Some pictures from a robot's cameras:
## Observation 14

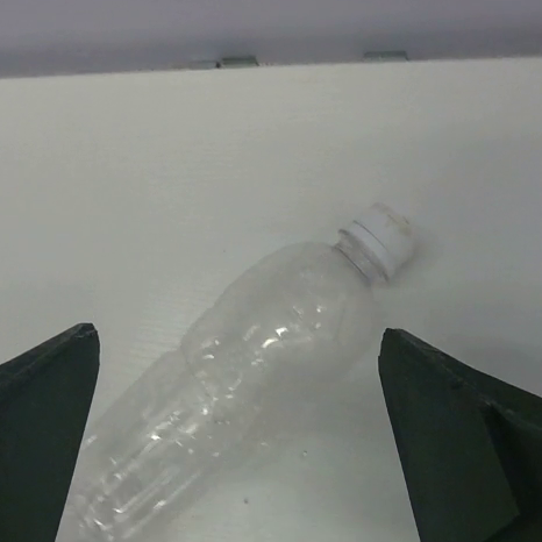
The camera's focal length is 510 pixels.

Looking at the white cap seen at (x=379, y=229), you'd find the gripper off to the left in this shot.
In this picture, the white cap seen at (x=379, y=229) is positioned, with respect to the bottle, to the right.
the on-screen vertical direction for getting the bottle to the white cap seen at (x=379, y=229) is up
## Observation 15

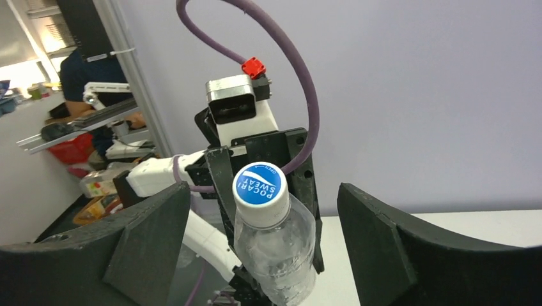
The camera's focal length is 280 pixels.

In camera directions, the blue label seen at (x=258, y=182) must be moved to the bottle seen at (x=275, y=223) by 0.9 cm right, 2.4 cm down and 0.8 cm forward.
